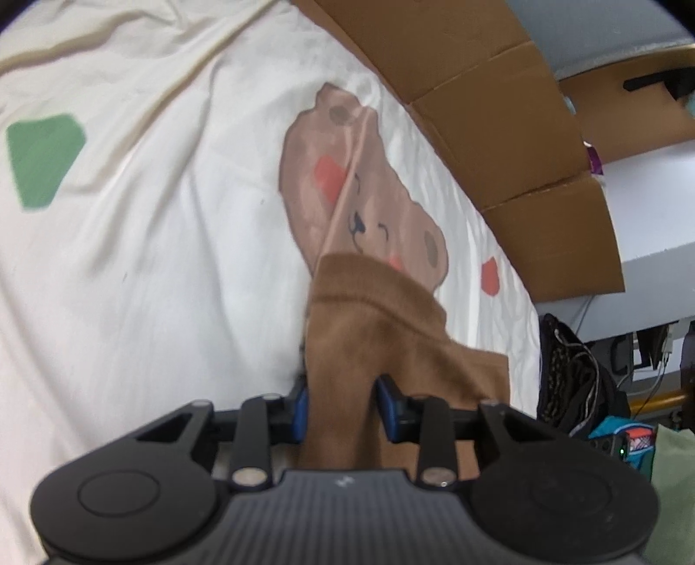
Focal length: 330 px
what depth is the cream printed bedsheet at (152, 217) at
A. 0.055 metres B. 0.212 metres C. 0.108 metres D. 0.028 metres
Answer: C. 0.108 metres
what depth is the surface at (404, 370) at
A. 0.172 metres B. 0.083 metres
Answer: A. 0.172 metres
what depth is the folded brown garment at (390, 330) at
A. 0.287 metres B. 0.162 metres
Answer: B. 0.162 metres
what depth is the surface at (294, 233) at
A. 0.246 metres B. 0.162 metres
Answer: B. 0.162 metres
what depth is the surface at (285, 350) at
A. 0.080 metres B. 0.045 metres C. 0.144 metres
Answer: C. 0.144 metres
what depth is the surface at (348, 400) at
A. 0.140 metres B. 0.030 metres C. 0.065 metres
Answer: A. 0.140 metres
